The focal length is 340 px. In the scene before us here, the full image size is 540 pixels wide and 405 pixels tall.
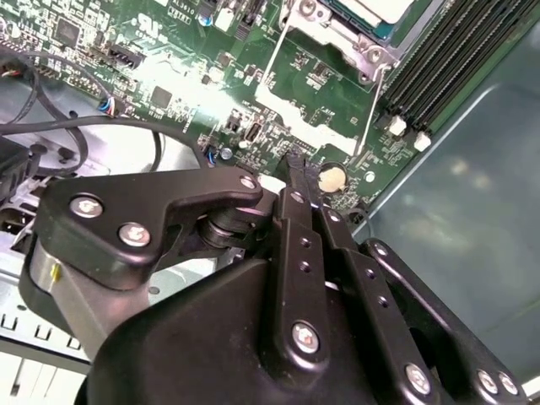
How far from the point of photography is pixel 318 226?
12.0cm

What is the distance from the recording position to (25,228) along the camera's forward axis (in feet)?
0.61

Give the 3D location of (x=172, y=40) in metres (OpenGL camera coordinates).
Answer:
(-0.054, 0.090, -0.187)

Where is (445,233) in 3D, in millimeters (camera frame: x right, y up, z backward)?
(95, -18, -180)

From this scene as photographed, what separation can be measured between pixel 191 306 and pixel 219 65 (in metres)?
0.16

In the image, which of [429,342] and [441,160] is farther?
[441,160]

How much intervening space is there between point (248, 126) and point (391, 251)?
120 mm

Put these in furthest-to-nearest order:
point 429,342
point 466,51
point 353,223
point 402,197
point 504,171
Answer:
1. point 353,223
2. point 402,197
3. point 466,51
4. point 504,171
5. point 429,342

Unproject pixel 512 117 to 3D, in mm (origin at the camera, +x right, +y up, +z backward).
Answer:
(128, 44, -173)

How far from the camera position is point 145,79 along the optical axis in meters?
0.20

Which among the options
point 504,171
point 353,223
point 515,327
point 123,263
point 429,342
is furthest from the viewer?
point 353,223

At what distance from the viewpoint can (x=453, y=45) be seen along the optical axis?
187 millimetres

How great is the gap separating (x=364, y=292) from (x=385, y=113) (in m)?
0.14

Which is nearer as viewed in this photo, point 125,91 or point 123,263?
point 123,263

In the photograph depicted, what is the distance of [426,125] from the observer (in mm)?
206

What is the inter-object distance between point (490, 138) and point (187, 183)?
6.64 inches

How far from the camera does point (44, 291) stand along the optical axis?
0.247 feet

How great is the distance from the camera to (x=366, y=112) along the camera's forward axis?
0.21 m

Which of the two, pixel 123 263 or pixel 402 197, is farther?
pixel 402 197

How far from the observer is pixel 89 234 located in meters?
0.07

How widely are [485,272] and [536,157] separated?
58 millimetres

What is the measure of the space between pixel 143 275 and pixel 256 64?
15.8cm

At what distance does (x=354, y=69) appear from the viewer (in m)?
0.20
